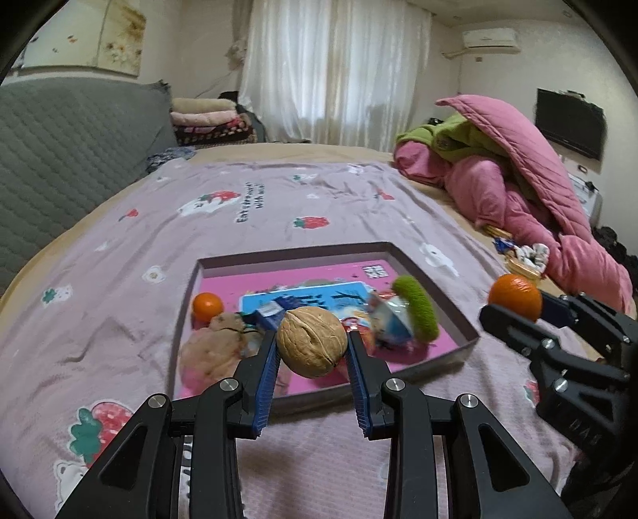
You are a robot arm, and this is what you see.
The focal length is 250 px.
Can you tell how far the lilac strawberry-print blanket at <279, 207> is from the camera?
Around 55.1 centimeters.
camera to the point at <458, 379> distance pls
21.2 centimeters, roughly.
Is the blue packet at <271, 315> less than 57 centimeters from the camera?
yes
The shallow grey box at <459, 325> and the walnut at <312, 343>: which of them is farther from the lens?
The shallow grey box, by depth.
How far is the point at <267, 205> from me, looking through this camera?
Looks like 55.8 centimeters.
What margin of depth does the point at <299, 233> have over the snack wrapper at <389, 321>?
Roughly 23.7 centimeters farther from the camera.
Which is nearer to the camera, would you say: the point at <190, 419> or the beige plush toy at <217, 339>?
The point at <190, 419>, I think.
